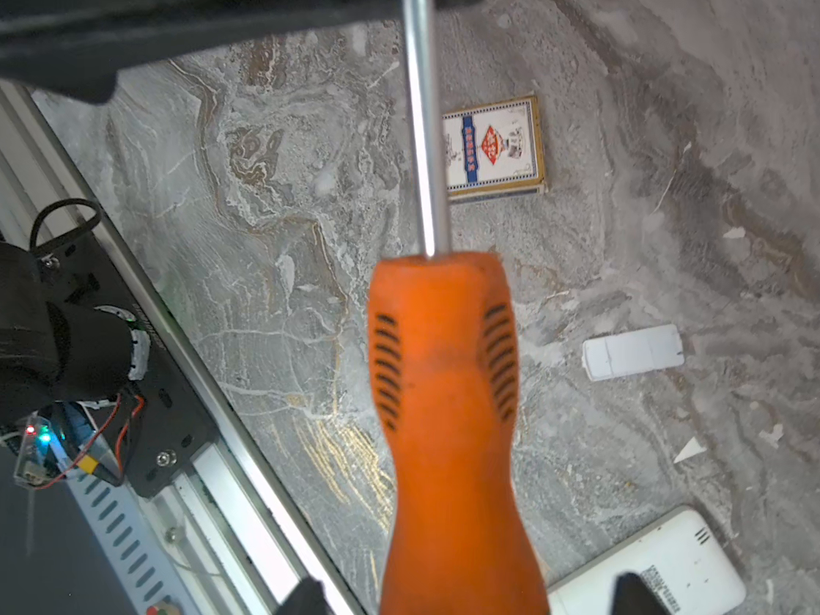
Turning the photo upside down by spinning it 180 degrees, on which side would the loose white cover seen at (632,352) appear, left or right?
Answer: Left
If an object sitting exactly at the photo's centre swapped places with the loose white cover seen at (632,352), which way would the loose white cover seen at (632,352) move, right or left?
Answer: Left
